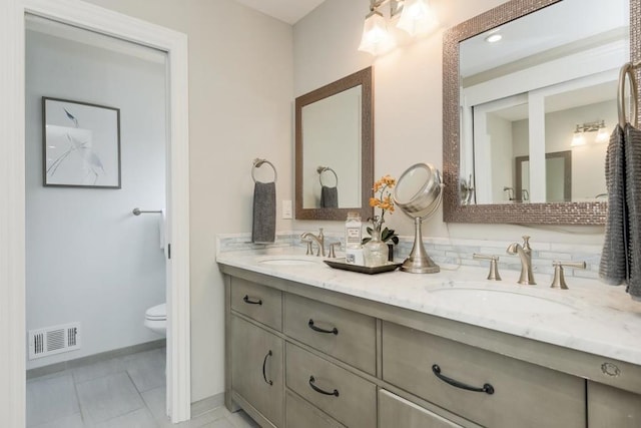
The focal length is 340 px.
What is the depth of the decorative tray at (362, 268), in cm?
140.9
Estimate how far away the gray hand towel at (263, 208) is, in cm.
209.0
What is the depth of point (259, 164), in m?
2.163
